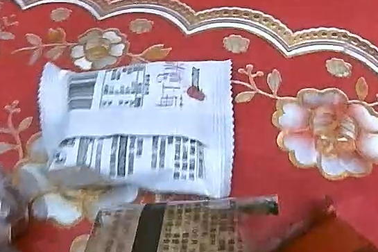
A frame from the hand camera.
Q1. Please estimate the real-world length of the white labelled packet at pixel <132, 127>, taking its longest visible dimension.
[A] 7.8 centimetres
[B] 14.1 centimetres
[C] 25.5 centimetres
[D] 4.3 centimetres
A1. A

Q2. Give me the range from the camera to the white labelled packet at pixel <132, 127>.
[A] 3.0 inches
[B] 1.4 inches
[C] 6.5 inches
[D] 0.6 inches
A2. C

